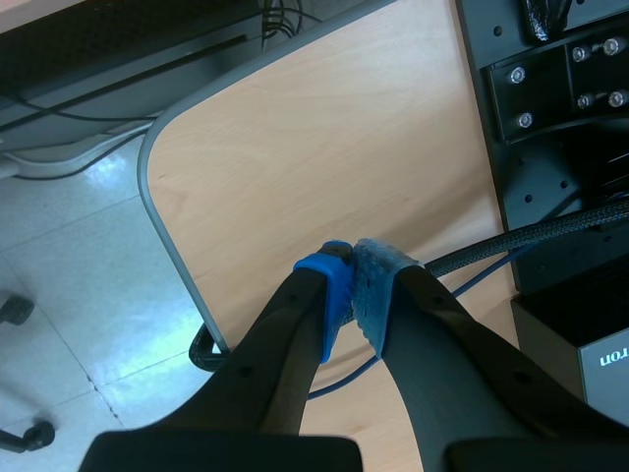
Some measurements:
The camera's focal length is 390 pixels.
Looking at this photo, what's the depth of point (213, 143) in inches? 10.3 inches or so.
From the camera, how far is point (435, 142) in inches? 11.1 inches or so.
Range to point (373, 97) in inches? The depth is 10.5 inches.
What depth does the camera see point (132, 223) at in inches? I'd say 38.1 inches.
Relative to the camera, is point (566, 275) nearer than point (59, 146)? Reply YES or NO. YES
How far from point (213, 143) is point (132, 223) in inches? About 31.9 inches, straight-line.
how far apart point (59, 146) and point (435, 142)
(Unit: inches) It comes to 36.5 inches.
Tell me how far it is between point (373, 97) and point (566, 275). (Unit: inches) I'd say 8.6 inches.
